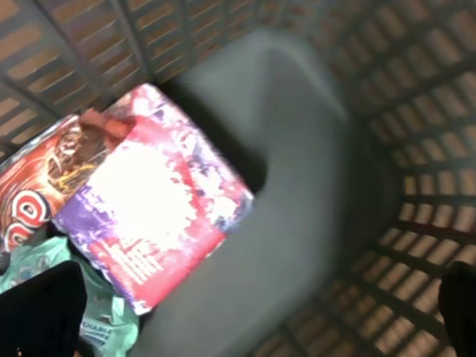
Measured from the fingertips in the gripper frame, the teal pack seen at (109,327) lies 0.111 meters to the left, 0.164 meters down and 0.116 meters forward.
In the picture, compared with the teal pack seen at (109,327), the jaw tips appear higher.
